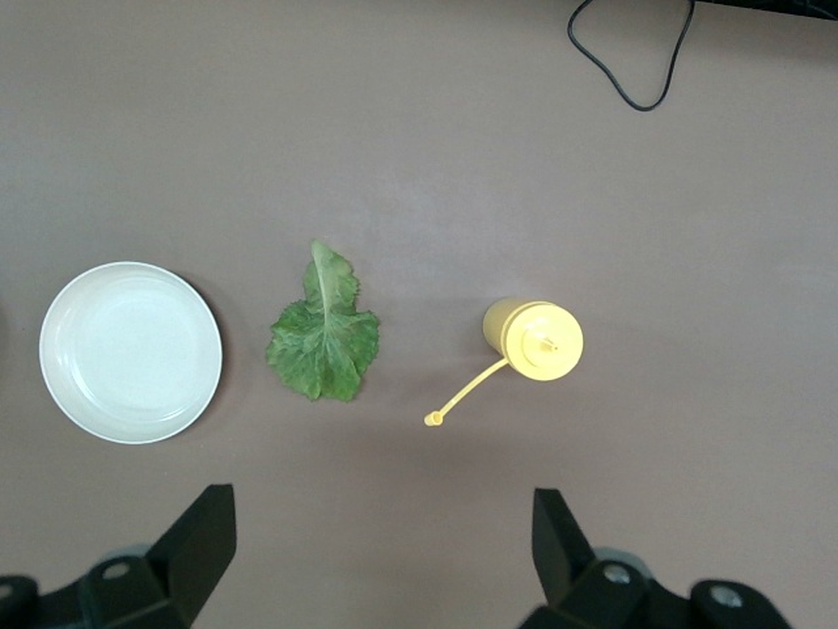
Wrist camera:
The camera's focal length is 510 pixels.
relative to the white plate at pixel (128, 333), is the green lettuce leaf left or right in the picture? right
Would you say the white plate at pixel (128, 333) is narrower than 0.1 m? Reply YES or NO. NO
